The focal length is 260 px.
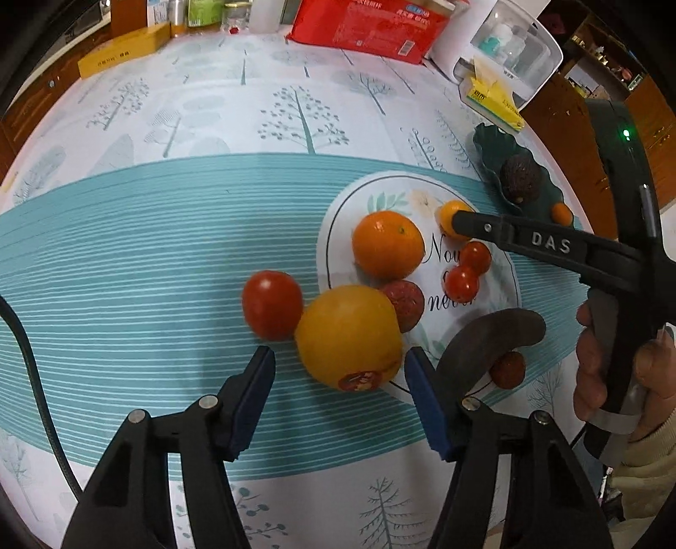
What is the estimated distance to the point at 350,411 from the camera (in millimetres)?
138

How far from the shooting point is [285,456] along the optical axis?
0.12 meters

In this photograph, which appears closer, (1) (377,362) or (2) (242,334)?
(1) (377,362)

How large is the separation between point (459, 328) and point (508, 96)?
511 mm

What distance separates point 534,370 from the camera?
0.19 meters

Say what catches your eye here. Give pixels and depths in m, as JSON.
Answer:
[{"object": "yellow fruit", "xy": [348, 338], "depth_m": 0.099}, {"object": "desk", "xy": [168, 126], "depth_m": 0.171}]

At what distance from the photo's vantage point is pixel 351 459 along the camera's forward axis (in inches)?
5.03

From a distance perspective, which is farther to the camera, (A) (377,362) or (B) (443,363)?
(B) (443,363)

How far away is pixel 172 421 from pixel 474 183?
324 mm

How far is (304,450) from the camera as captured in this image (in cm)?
12.4

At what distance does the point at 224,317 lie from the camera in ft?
0.45

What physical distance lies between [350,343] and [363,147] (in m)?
0.19

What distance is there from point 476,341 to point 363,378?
0.09 m

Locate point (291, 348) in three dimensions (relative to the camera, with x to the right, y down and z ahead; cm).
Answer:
(-2.5, 3.5, 14.2)

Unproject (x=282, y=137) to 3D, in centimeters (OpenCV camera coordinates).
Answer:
(-4.6, -12.9, 19.5)

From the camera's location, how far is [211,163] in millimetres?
168

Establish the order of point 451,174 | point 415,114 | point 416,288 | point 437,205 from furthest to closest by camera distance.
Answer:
point 415,114, point 451,174, point 437,205, point 416,288

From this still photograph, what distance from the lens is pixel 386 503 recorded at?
12.1cm
